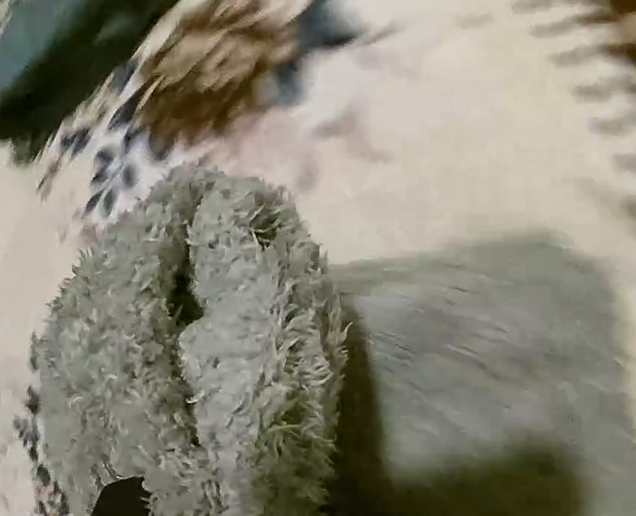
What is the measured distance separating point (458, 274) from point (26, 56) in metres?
0.44

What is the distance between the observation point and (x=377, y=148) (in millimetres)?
250

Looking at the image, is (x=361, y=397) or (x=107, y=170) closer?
(x=361, y=397)

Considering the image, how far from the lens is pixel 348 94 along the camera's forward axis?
0.27 m

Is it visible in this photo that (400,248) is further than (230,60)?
No

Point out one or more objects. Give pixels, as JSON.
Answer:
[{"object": "grey pants", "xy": [210, 385]}]

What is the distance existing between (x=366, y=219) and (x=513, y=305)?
0.09 meters

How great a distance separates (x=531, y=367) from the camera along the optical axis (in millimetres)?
195

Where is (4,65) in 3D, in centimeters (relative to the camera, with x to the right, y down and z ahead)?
(-33.2, -23.5, 39.8)

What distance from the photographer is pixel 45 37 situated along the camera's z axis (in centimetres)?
35.5

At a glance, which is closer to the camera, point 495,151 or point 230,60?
point 495,151

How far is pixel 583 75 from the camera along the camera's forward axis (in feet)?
0.66

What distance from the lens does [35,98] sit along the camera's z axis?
408mm

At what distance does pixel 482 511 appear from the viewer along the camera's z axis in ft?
0.62

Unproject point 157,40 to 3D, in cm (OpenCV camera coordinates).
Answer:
(-13.5, -20.4, 37.2)

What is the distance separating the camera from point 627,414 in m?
0.17

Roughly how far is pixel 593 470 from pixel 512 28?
229 millimetres

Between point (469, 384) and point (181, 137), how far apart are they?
26.1 cm
